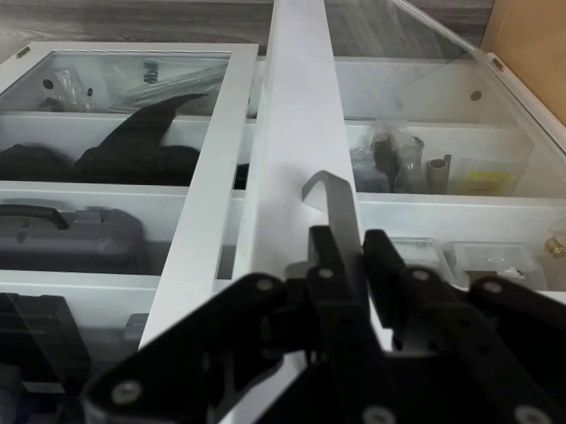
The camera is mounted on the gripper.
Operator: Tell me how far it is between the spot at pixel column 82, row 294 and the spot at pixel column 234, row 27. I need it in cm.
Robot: Roughly 90.2 centimeters.
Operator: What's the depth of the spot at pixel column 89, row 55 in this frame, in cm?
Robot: 112.0 centimeters or so.
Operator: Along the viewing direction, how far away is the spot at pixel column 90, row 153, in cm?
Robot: Roughly 89.4 centimeters from the viewpoint.
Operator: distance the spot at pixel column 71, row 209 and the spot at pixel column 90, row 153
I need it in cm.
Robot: Best guess: 20.9 centimeters.
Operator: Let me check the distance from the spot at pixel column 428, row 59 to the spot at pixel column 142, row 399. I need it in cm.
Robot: About 125.7 centimeters.
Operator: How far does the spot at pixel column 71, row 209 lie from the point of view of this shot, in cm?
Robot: 72.8 centimeters or so.
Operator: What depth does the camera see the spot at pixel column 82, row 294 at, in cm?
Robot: That's 58.2 centimeters.
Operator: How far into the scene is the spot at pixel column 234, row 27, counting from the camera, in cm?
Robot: That's 121.1 centimeters.
